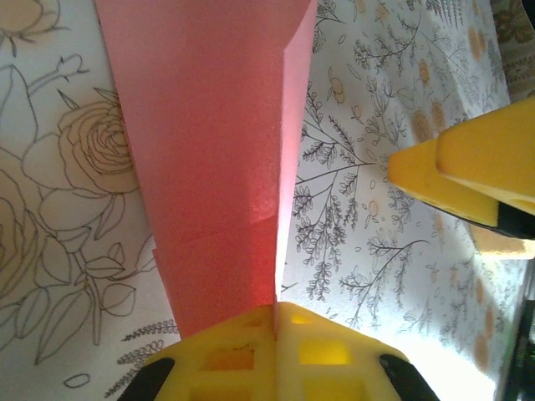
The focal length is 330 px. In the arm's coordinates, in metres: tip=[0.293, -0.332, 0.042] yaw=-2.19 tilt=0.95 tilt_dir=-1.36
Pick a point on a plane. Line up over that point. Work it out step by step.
Plane: at (213, 167)
Where the gripper would land: (227, 311)
Offset right in the picture: about -0.020 m
Offset up in the picture: about 0.042 m
Picture right, in the arm's axes = (cos(yaw), sin(yaw)) = (cos(-2.19), sin(-2.19)) = (-0.580, -0.814)
Picture up, in the arm's axes = (-sin(yaw), cos(yaw)) = (0.814, -0.580)
Move = offset right * picture right + offset up * picture up = -0.020 * (-0.580, -0.814) + 0.042 * (0.814, -0.580) = (0.046, -0.008) m
New position = tip + move = (0.293, -0.332) + (0.046, -0.008) = (0.339, -0.340) m
Length of the move = sqrt(0.046^2 + (-0.008)^2) = 0.047 m
Lined up already (within 0.02 m)? 0.047 >= 0.02, so no
